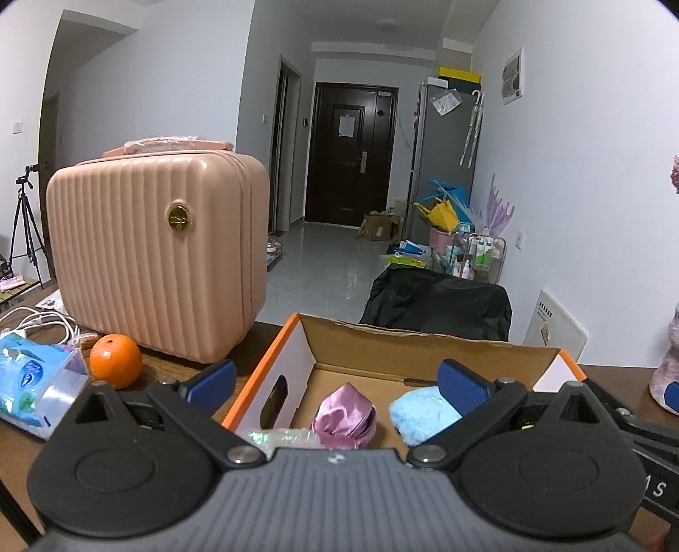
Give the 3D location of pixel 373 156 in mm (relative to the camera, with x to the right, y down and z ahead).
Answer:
(491, -1795, 4207)

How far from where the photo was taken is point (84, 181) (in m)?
0.261

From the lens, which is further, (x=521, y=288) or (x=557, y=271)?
(x=521, y=288)

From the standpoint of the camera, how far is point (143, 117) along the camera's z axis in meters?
2.242

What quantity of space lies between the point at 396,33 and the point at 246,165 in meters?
3.987

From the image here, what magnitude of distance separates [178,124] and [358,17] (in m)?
2.283

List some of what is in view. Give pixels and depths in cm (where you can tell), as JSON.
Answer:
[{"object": "blue tissue pack", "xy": [34, 382]}, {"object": "pink satin pouch", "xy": [346, 416], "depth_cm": 23.3}, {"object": "black-draped chair", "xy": [437, 306], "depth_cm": 104.5}, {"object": "pink ribbed case", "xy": [157, 255], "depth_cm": 28.1}, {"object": "orange-edged cardboard box", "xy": [297, 340], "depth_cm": 32.8}, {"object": "light blue plush", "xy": [422, 414], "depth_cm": 25.4}]

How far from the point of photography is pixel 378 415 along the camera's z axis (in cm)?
30.3

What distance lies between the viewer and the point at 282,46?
2.599 metres

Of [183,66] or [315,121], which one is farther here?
[315,121]

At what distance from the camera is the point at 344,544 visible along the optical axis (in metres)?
0.036

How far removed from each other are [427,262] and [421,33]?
2812 mm

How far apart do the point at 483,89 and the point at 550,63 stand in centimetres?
129.9

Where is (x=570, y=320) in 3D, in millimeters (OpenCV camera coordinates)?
(841, 131, 919)

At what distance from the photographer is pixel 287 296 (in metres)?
2.307

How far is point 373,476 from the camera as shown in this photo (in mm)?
53

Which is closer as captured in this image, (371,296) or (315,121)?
(371,296)

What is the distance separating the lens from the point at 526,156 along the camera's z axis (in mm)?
1435
